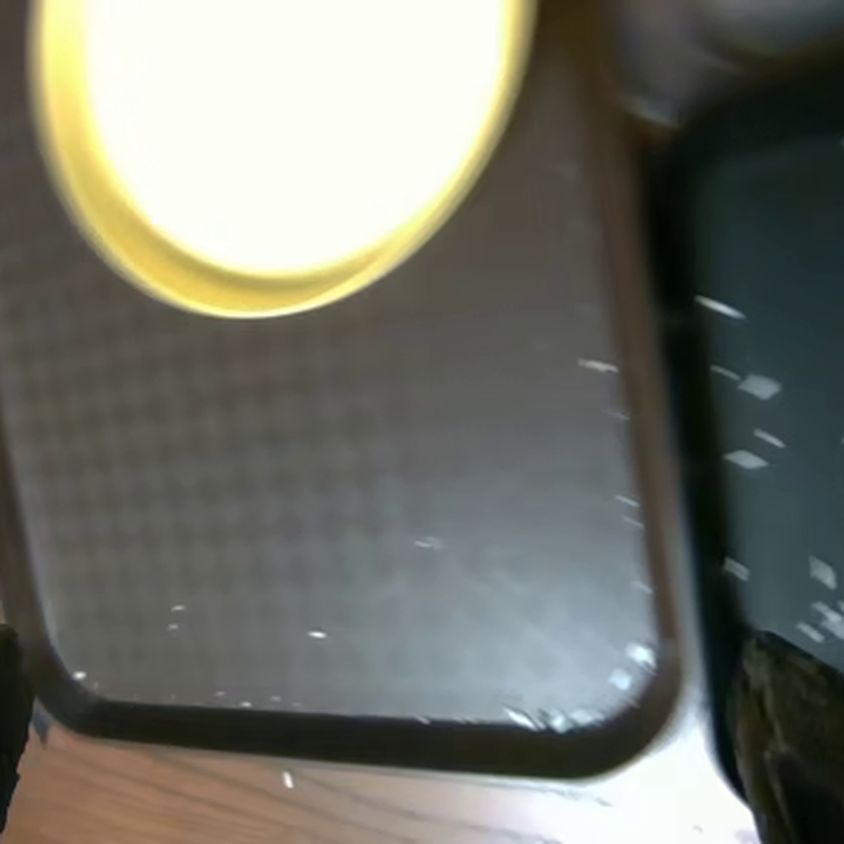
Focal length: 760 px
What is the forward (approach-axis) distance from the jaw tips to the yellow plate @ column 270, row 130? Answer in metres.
Roughly 0.216 metres.

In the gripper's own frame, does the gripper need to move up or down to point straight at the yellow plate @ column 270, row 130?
Go up.

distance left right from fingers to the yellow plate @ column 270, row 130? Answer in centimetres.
It comes to 3.7 centimetres to the left.

